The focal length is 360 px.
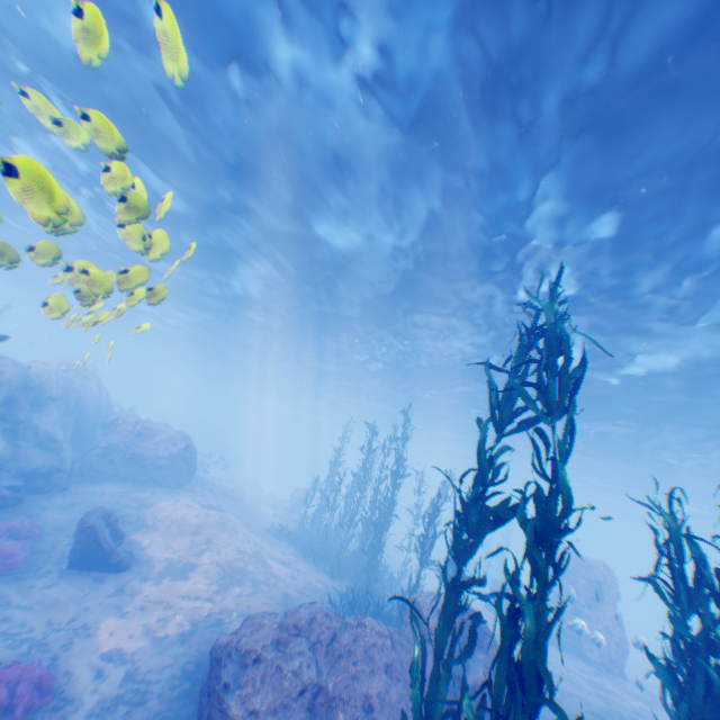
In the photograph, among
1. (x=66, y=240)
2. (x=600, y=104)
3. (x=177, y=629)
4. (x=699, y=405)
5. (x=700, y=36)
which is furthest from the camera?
(x=66, y=240)

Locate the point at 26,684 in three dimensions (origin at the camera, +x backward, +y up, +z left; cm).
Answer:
(-688, -620, 637)

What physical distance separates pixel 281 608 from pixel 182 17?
53.4 feet

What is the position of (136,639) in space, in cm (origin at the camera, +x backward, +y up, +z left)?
(-862, -670, 535)

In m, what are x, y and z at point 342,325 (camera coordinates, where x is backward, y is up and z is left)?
(-22.81, 2.17, 1.10)

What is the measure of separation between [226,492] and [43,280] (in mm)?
31594

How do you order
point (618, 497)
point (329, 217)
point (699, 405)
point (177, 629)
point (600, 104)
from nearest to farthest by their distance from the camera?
1. point (600, 104)
2. point (177, 629)
3. point (329, 217)
4. point (699, 405)
5. point (618, 497)

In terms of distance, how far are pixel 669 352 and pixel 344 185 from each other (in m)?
14.7

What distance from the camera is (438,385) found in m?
27.0

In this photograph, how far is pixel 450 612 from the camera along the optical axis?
480 cm

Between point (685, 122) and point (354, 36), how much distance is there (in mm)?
7502

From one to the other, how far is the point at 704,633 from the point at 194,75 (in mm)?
15996

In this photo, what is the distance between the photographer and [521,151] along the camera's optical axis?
9.41 meters

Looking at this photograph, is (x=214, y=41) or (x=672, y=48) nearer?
(x=672, y=48)

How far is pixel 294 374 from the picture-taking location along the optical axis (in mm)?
37531

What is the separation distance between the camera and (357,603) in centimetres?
1144

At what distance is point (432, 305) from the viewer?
1738 centimetres

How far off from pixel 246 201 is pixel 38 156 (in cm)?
1080

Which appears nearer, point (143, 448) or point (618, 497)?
point (143, 448)

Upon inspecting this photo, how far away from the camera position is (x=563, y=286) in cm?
1338

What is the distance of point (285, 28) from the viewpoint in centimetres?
859

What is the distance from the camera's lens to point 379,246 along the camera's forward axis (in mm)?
14711

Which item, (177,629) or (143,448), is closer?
(177,629)
